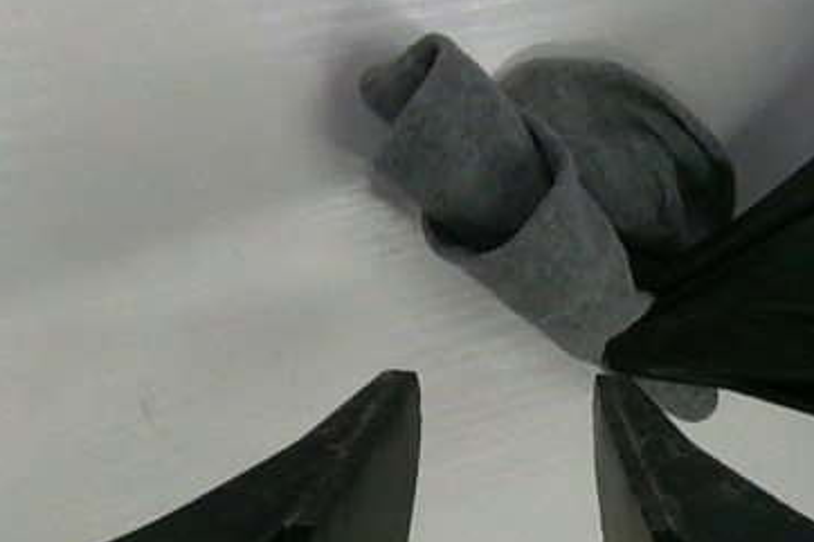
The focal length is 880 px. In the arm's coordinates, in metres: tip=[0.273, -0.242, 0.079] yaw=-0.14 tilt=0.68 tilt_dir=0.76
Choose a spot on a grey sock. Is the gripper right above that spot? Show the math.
Grey sock: at (536, 205)
Spot straight below the gripper: (382, 263)
Gap right in the image ≈ 0.027 m
Gap up in the image ≈ 0.018 m
Image right, in the arm's axes = (cos(yaw), sin(yaw)) = (cos(-0.14), sin(-0.14)) = (0.990, -0.140)
Image up, in the arm's axes = (-sin(yaw), cos(yaw)) = (0.140, 0.990)
Move = gap right × image right + gap up × image up = 0.027 × (0.990, -0.140) + 0.018 × (0.140, 0.990) = (0.029, 0.014) m
New position = tip + move = (0.273, -0.242) + (0.029, 0.014) = (0.302, -0.228) m
Distance to move = √(0.029² + 0.014²) = 0.032 m
Lined up (within 0.02 m)? 0.032 ≥ 0.02, so no
